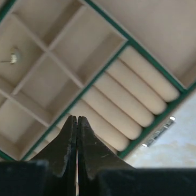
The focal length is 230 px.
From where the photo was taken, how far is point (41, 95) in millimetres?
205

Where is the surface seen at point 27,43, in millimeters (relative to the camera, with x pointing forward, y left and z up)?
(190, 60, 46)

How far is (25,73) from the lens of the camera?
0.197 metres

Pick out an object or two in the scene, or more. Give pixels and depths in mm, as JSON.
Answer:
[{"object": "box", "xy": [147, 6], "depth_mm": 192}]

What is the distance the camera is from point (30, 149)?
0.678 feet

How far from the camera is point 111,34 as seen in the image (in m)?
0.191

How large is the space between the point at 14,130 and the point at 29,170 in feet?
0.645

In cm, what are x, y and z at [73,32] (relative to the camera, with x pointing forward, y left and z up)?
(19.1, 2.1, 5.5)

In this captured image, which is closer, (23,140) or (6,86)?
(6,86)

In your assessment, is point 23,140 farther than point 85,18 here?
Yes

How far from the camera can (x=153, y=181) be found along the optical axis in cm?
3.3

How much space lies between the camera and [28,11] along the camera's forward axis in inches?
7.21

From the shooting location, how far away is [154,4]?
192 millimetres

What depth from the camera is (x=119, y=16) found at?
19.2 cm

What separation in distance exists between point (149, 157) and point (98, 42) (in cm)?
16.1

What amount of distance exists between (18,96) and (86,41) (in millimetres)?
75
